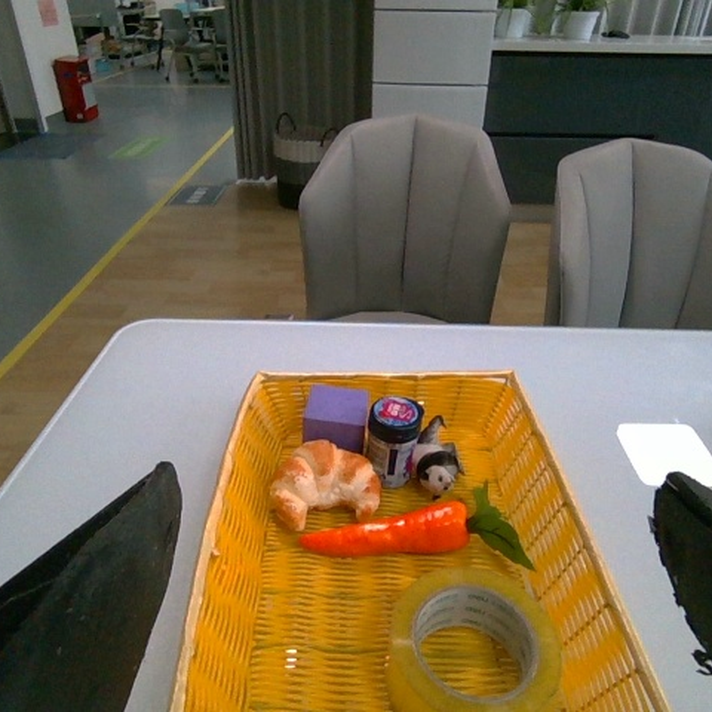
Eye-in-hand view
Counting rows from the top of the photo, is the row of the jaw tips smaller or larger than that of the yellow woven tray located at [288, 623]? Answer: The row number is smaller for the jaw tips.
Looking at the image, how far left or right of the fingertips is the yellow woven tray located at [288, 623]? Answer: Approximately 0.059 metres to the left.
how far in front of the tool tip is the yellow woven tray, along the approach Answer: 0.201 metres more.
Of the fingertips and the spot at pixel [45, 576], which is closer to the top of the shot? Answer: The fingertips are nearer the top of the shot than the spot at pixel [45, 576].
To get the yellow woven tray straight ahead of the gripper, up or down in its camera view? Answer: Camera frame says down.
